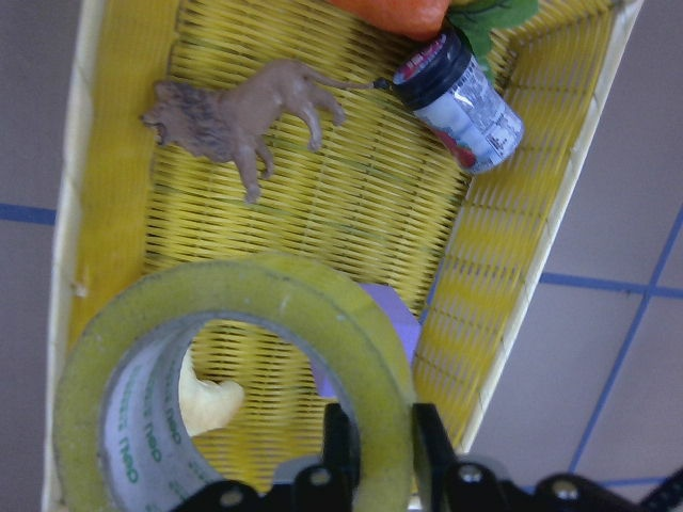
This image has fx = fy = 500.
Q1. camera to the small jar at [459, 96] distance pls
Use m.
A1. Depth: 0.295 m.

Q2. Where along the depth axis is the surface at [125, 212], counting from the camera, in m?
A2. I'd say 0.263 m.

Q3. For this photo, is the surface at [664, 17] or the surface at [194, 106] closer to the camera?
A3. The surface at [194, 106] is closest.

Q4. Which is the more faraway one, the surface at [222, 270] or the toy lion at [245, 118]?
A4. That's the toy lion at [245, 118].

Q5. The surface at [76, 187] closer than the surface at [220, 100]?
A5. Yes

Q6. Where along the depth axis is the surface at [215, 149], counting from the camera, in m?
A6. 0.284 m, roughly.

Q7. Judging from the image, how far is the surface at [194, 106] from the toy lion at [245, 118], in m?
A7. That's roughly 0.029 m.

